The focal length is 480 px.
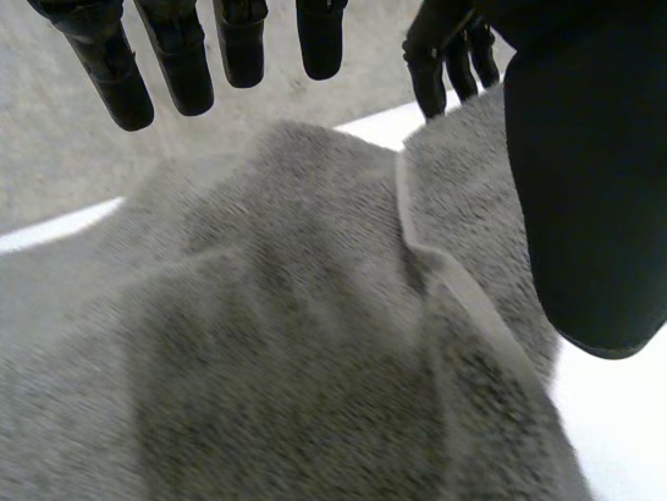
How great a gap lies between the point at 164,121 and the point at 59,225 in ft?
0.616

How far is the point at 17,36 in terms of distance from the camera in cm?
55.1

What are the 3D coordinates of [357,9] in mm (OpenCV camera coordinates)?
(36, -361, 712)

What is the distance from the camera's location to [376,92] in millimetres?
763

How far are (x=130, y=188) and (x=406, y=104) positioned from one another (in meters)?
0.447

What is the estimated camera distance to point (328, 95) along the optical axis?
0.730 metres

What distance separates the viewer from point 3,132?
569mm

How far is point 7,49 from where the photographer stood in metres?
0.550

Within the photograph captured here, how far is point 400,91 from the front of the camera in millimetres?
780

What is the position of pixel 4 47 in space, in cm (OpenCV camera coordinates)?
(-37.9, -23.5, 54.8)

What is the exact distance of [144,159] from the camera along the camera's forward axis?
2.115 ft

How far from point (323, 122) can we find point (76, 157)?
0.347m

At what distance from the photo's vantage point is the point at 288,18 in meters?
0.673

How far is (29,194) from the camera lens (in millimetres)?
598

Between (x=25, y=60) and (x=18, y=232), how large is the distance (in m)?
0.206

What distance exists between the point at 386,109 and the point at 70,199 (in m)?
0.483

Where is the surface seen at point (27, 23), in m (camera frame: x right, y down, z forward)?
(-0.355, -0.263, 0.552)

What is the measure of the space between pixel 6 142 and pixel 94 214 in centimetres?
12.9
